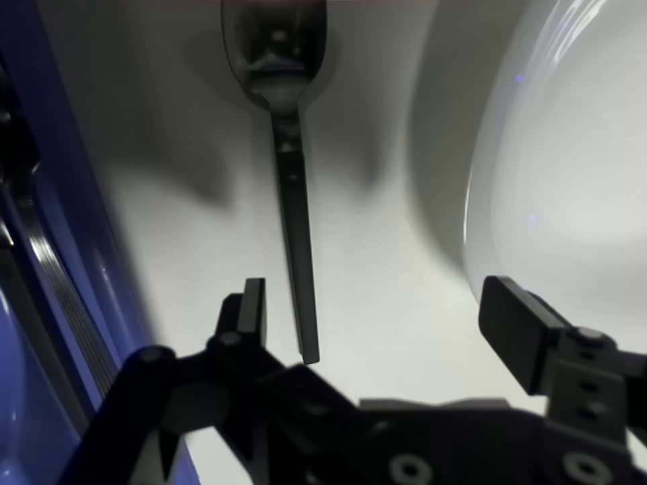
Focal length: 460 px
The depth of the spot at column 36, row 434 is 20.2cm.
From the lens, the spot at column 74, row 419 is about 22.3cm away.
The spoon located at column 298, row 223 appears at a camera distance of 21.2cm.
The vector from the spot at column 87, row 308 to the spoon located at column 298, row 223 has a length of 10.4cm.
